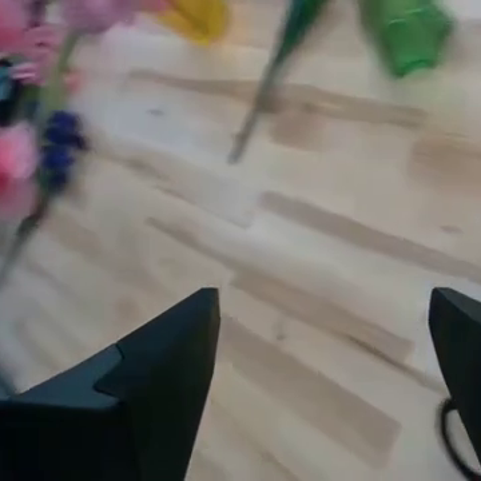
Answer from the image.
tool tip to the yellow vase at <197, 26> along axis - 16.2in
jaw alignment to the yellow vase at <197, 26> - 4.5in left / 4.1in up
